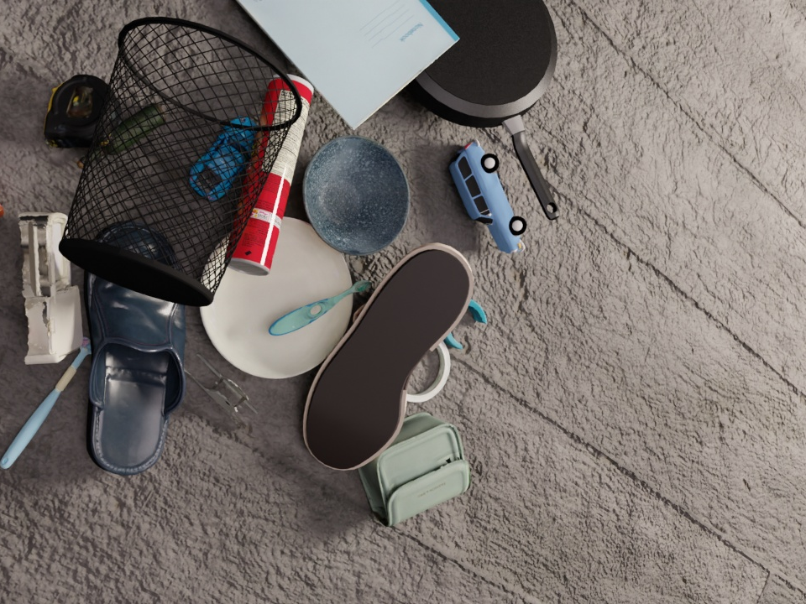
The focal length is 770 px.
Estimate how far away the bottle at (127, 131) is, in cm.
80.8
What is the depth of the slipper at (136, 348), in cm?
78.9
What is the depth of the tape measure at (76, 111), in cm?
77.6
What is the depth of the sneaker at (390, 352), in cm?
90.3
